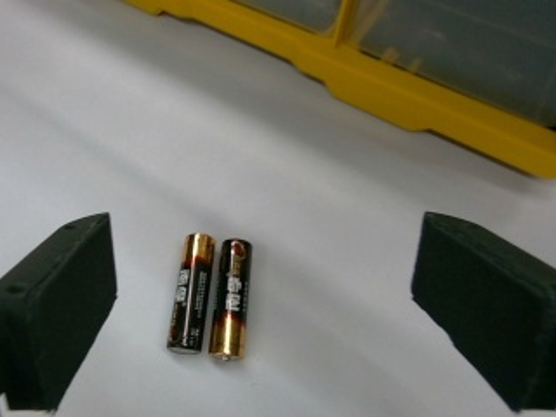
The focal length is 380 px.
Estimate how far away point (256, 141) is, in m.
0.206
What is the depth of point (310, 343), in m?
0.154
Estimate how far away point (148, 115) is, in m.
0.216
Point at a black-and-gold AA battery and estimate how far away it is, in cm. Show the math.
Pixel: (237, 251)
Opposite edges: (225, 358), (240, 241)
Apparent span = sqrt((240 - 225)^2 + (358 - 241)^2) = 118 px
Real span: about 4.8 cm
Distance from the camera = focal length * real span / apparent span = 380 * 4.8 / 118 = 15.5 cm
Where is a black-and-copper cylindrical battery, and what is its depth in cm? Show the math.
Pixel: (198, 256)
Opposite edges: (183, 351), (199, 234)
Apparent span = sqrt((199 - 183)^2 + (351 - 234)^2) = 118 px
Real span: about 4.8 cm
Distance from the camera = focal length * real span / apparent span = 380 * 4.8 / 118 = 15.5 cm
